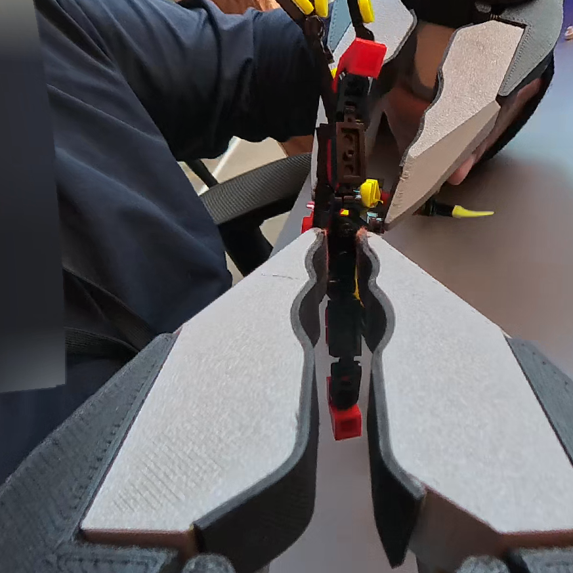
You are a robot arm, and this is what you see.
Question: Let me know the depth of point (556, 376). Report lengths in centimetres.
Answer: Estimated at 8.3 centimetres.

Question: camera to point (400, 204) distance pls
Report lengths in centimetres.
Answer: The camera is 18.7 centimetres from point (400, 204).

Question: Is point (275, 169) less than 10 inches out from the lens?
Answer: no

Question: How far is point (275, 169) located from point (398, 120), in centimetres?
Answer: 34.2 centimetres or so.

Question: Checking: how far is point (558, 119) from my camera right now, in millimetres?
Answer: Around 292 millimetres.

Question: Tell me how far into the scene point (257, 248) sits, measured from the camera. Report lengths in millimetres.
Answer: The depth is 661 millimetres.

